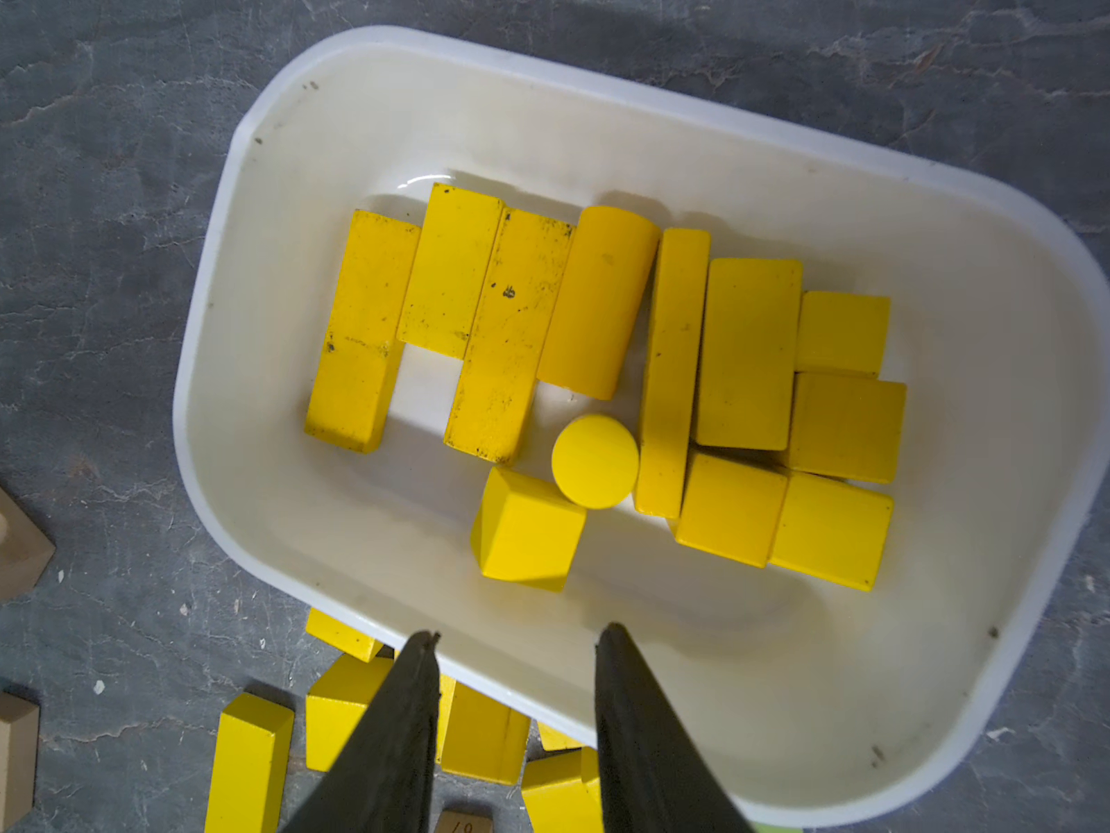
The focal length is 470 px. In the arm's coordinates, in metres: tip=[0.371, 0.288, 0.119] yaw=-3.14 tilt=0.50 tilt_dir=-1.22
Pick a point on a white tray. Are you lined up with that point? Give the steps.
White tray: at (576, 123)
Spot straight below the gripper: (551, 556)
Error right in the picture: about 0.010 m
Error up in the picture: about 0.129 m
Picture right, in the arm's axes = (cos(yaw), sin(yaw)) = (cos(-3.14), sin(-3.14)) = (-1.000, -0.002)
Picture up, in the arm's axes = (-sin(yaw), cos(yaw)) = (0.002, -1.000)
Move = error right * picture right + error up * picture up = 0.010 * (-1.000, -0.002) + 0.129 * (0.002, -1.000) = (-0.010, -0.129) m
Goal = tip + move = (0.371, 0.288) + (-0.010, -0.129) = (0.361, 0.159) m
Length of the move = sqrt((-0.010)^2 + (-0.129)^2) = 0.129 m
Lined up (within 0.02 m)? 0.129 >= 0.02, so no
